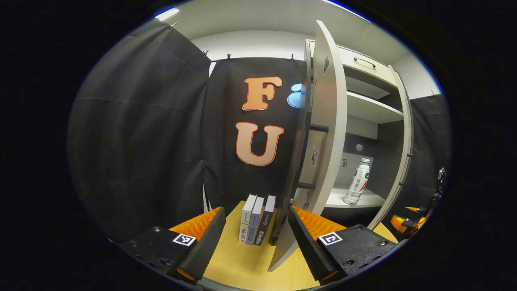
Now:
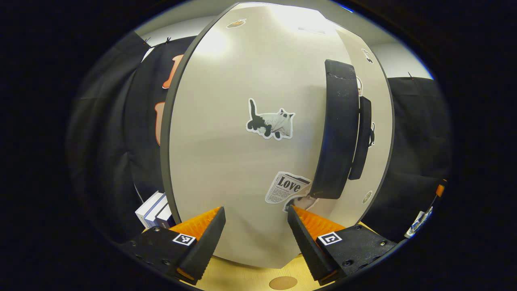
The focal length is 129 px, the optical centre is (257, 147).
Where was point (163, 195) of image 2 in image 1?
[256, 197]
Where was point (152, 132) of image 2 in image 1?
[233, 145]
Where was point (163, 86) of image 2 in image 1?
[243, 108]
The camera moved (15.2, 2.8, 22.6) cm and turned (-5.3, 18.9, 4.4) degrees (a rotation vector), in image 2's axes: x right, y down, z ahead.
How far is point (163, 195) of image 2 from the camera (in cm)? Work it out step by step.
In image 1: (256, 197)
Lens distortion: too large to triangulate
Estimated depth ≈ 32.4 cm
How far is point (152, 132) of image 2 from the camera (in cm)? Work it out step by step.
In image 1: (233, 145)
Lens distortion: too large to triangulate
Estimated depth ≈ 55.3 cm
